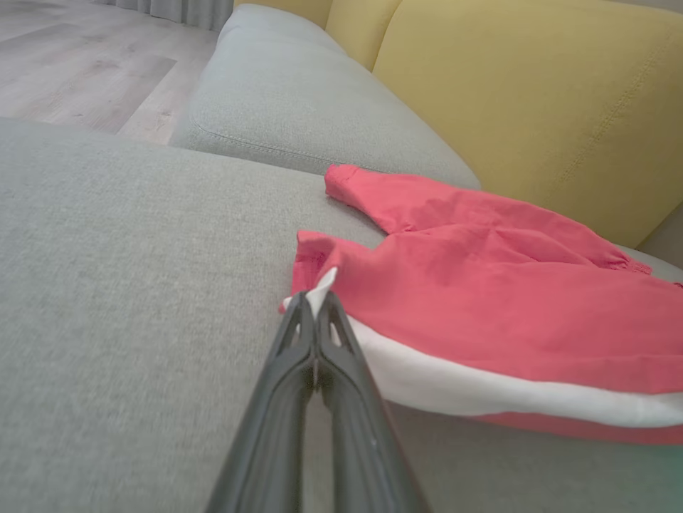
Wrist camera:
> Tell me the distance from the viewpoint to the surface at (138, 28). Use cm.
235.6
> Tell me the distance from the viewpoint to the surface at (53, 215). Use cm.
20.0
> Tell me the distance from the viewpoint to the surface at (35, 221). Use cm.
19.2
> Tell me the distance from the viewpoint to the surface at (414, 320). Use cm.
19.7
